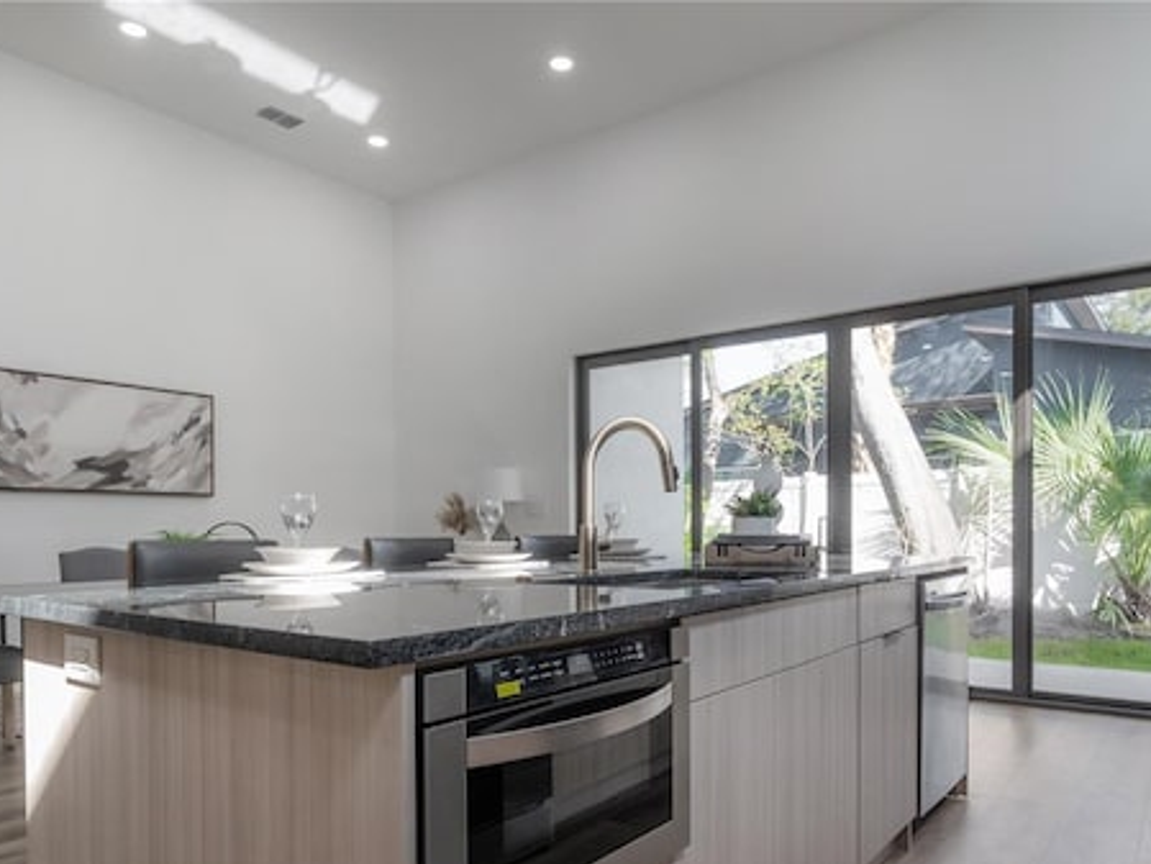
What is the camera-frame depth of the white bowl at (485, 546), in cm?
248.8
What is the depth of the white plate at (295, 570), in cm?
192.5
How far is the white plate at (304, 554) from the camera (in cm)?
194.3
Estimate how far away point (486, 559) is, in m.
2.340
